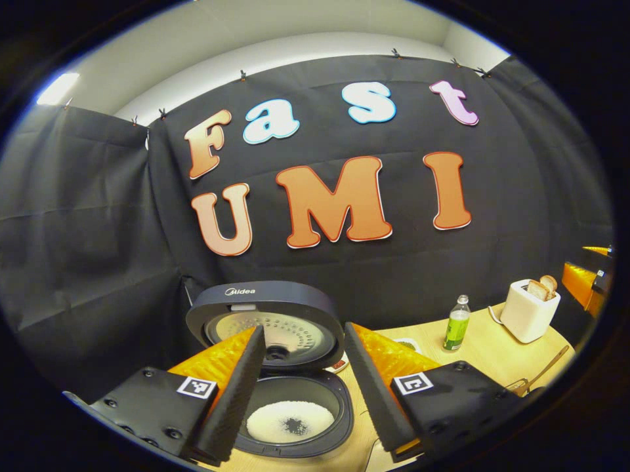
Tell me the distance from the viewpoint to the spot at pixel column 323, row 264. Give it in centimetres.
72.7
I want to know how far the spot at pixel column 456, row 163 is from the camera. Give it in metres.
0.574
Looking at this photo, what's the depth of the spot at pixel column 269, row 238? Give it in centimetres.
75.7
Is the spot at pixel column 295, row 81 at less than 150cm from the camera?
Yes.
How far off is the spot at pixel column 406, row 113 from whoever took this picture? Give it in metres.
0.578
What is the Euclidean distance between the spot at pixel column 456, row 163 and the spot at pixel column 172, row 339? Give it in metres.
1.446
